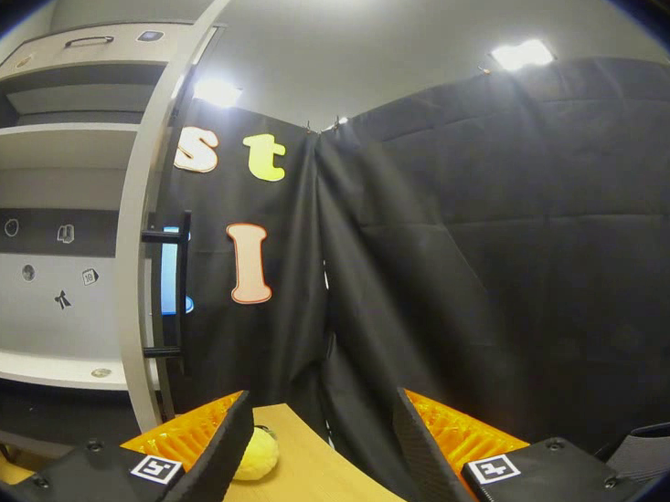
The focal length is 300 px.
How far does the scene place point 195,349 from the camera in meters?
0.80

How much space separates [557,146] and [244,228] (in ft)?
3.51

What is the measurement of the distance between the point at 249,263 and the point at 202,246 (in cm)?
19.3

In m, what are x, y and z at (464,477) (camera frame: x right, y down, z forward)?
(0.042, 0.079, 0.058)

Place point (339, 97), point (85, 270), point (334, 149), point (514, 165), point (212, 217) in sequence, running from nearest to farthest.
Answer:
point (85, 270)
point (514, 165)
point (212, 217)
point (334, 149)
point (339, 97)

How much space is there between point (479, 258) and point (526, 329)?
266 millimetres

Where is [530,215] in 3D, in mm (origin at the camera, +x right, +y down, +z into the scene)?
(528, -119, 661)

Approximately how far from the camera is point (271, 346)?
1056 millimetres

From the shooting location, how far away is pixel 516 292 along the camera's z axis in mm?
672

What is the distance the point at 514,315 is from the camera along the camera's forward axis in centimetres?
66.6

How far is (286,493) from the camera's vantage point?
450 millimetres

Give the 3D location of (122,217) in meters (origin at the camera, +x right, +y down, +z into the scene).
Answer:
(-0.137, -0.028, 0.152)

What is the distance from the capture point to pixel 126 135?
0.35 metres

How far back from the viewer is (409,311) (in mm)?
935

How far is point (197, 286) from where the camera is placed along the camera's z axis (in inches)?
33.24

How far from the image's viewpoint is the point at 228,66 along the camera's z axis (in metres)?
1.95

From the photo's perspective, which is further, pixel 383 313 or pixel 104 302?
pixel 383 313

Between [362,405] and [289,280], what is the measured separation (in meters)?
0.67

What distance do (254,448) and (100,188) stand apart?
0.78 metres

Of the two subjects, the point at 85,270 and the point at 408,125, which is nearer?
the point at 85,270

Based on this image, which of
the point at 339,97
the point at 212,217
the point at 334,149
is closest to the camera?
the point at 212,217

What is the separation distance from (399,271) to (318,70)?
2.14m
